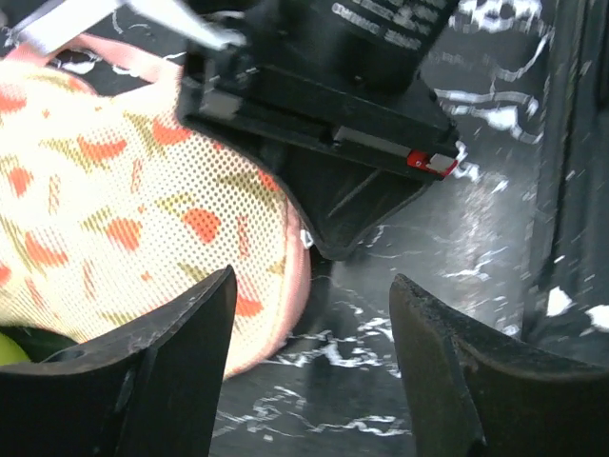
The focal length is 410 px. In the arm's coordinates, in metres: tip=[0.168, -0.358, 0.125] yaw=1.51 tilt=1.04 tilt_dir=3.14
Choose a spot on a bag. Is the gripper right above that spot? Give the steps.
Bag: pixel (92, 205)
Going straight down, the gripper lands at: (333, 291)
Gap right in the picture ≈ -0.132 m
Gap up in the picture ≈ 0.047 m
Picture right, in the arm's axes = (cos(yaw), sin(yaw)) = (cos(1.51), sin(1.51)) = (0.061, 0.998)
Picture up, in the arm's axes = (-sin(yaw), cos(yaw)) = (-0.998, 0.061)
Move = gap right × picture right + gap up × picture up = -0.132 × (0.061, 0.998) + 0.047 × (-0.998, 0.061) = (-0.055, -0.129) m
Target = tip + move = (0.168, -0.358) + (-0.055, -0.129) = (0.113, -0.487) m
Length of the move = √((-0.055)² + (-0.129)²) = 0.140 m
Lined up (within 0.02 m)? 0.140 ≥ 0.02, so no
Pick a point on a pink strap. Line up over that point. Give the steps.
Pink strap: pixel (153, 69)
Going straight down, the gripper lands at: (333, 291)
Gap right in the picture ≈ -0.133 m
Gap up in the picture ≈ 0.164 m
Picture right, in the arm's axes = (cos(yaw), sin(yaw)) = (cos(1.51), sin(1.51)) = (0.061, 0.998)
Picture up, in the arm's axes = (-sin(yaw), cos(yaw)) = (-0.998, 0.061)
Move = gap right × picture right + gap up × picture up = -0.133 × (0.061, 0.998) + 0.164 × (-0.998, 0.061) = (-0.172, -0.123) m
Target = tip + move = (0.168, -0.358) + (-0.172, -0.123) = (-0.004, -0.481) m
Length of the move = √((-0.172)² + (-0.123)²) = 0.211 m
Lined up to begin with (within 0.02 m)? 0.211 ≥ 0.02, so no
